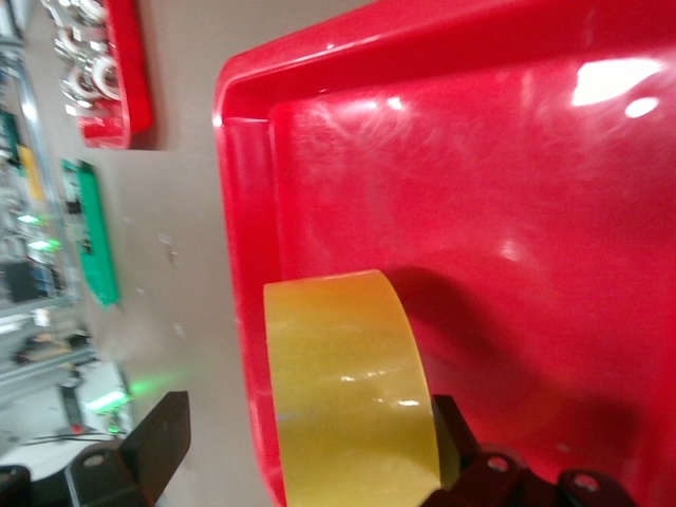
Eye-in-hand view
What up/down adjustment of the end effector, in its own frame, centers it on the red tray at pixel 475,150? Roughly is fine. Answer: Looks like 100 mm up.
How big is the gap between the gripper tips and the tape at pixel 353,409? Roughly is fine. Answer: About 40 mm.
sideways move needed to align with the red tray at pixel 475,150? Roughly is fine. Answer: Looks like 62 mm to the right.
